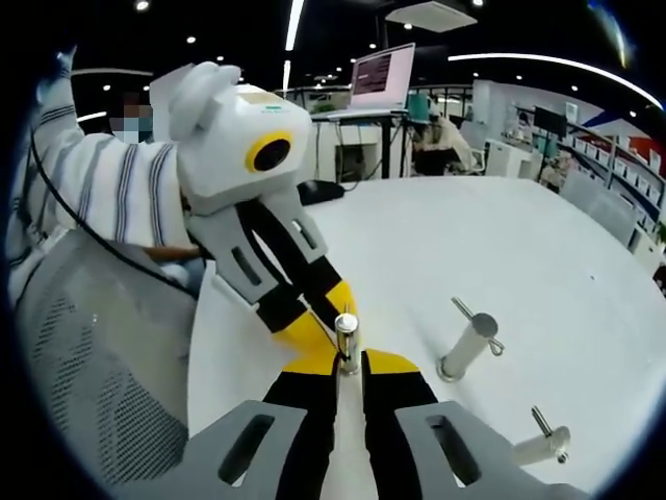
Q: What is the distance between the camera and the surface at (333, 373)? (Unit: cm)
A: 8.8
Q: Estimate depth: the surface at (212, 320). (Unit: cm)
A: 19.1
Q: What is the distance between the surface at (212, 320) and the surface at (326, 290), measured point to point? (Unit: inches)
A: 5.5
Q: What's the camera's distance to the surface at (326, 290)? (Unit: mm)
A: 145
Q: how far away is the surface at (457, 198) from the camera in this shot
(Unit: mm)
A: 435
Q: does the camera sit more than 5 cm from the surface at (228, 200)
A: Yep.
